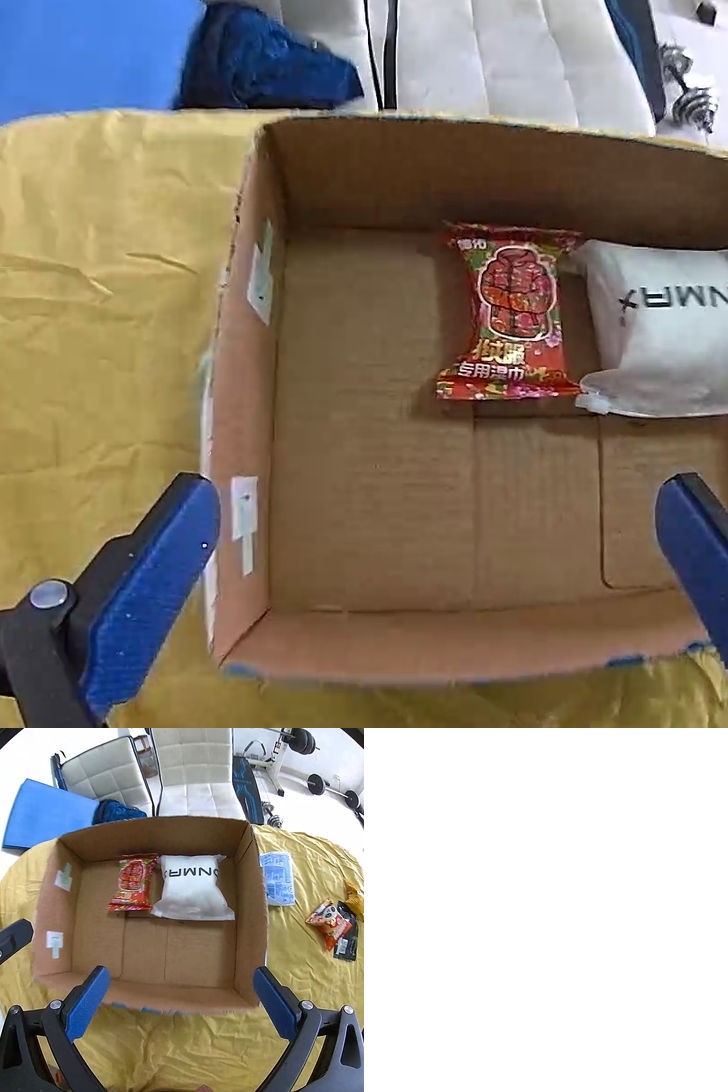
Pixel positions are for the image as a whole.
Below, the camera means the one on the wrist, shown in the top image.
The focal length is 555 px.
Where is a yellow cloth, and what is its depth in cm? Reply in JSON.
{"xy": [17, 317], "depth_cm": 31.2}
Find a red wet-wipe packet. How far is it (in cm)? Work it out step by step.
Position in the image: (507, 314)
Edges: (506, 400), (507, 228)
Apparent size = √((507 − 506)² + (400 − 228)²) = 172 px
Actual size ≈ 10.1 cm
Distance from the camera = focal length × actual size ÷ apparent size = 555 × 10.1 ÷ 172 = 32.6 cm
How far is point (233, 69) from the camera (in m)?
0.67
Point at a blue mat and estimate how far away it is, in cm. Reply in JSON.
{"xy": [26, 2], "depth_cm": 38.4}
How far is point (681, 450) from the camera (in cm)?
32.5
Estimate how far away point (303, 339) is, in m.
0.32
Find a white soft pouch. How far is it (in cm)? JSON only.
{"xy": [674, 326], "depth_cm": 28.6}
